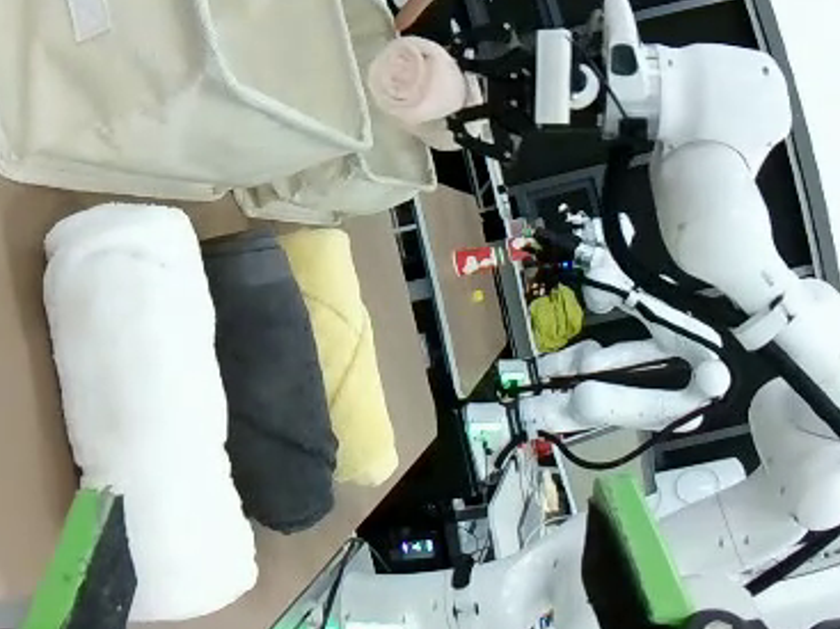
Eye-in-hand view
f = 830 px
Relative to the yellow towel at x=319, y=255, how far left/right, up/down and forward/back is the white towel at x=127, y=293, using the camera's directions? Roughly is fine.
Left by 82 millimeters / down by 25 millimeters / back by 315 millimeters
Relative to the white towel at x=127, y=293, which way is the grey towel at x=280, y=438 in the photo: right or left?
Right
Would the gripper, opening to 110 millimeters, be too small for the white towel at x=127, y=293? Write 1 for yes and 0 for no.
0
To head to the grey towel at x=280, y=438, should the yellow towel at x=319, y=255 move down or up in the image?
Down
